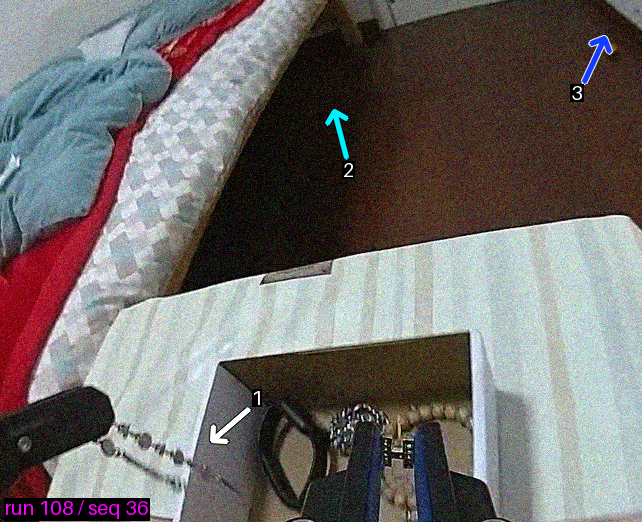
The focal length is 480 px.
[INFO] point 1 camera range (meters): 0.30
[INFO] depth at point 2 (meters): 1.69
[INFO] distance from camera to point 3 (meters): 1.40
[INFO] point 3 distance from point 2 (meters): 1.03
